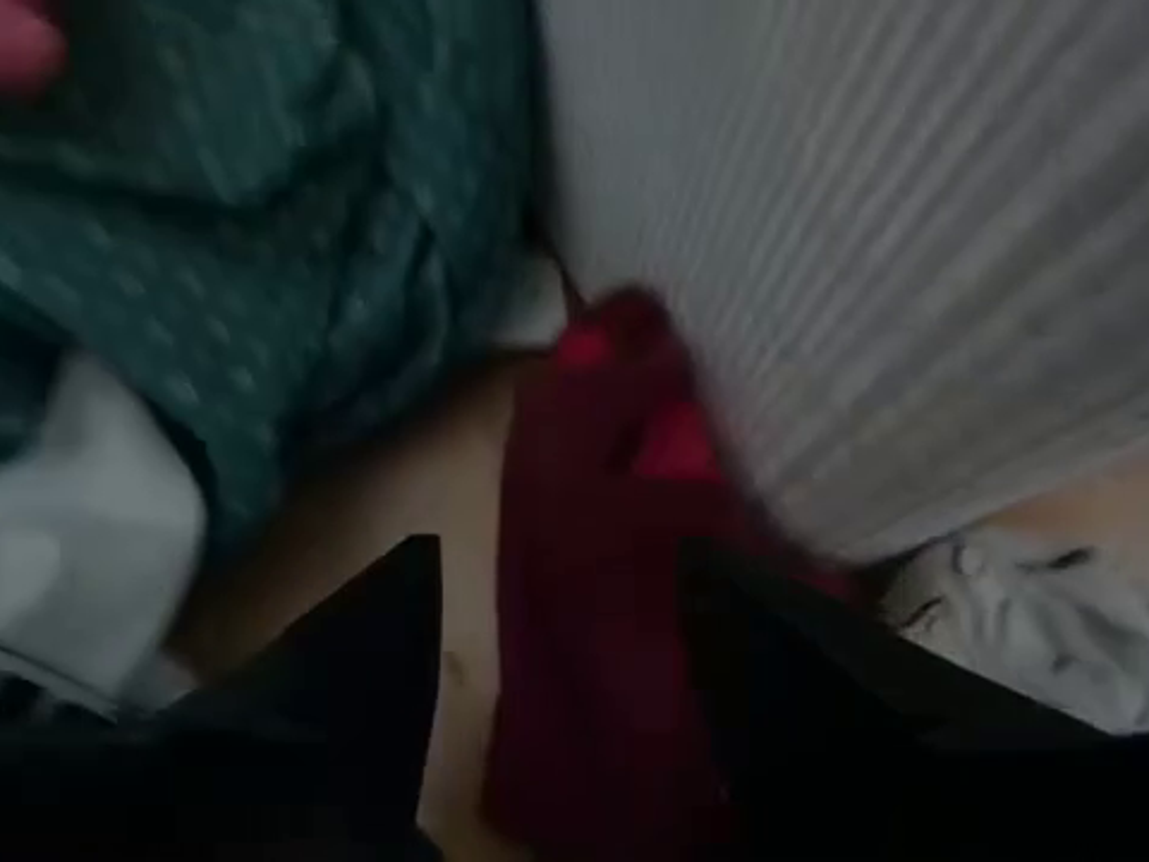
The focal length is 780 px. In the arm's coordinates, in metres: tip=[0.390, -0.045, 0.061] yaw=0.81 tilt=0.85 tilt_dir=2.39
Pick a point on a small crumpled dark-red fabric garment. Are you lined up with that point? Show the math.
Small crumpled dark-red fabric garment: pixel (621, 563)
Where the gripper would land if lowered straight down: (547, 644)
Offset right in the image ≈ 0.013 m
Offset up in the image ≈ 0.012 m
Image right, in the arm's axes = (cos(yaw), sin(yaw)) = (cos(0.81), sin(0.81)) = (0.689, 0.724)
Image up, in the arm's axes = (-sin(yaw), cos(yaw)) = (-0.724, 0.689)
Move = offset right × image right + offset up × image up = 0.013 × (0.689, 0.724) + 0.012 × (-0.724, 0.689) = (0.000, 0.018) m
New position = tip + move = (0.390, -0.045) + (0.000, 0.018) = (0.390, -0.027) m
Distance to move = √(0.000² + 0.018²) = 0.018 m
Lined up (within 0.02 m)? 0.018 < 0.02, so yes
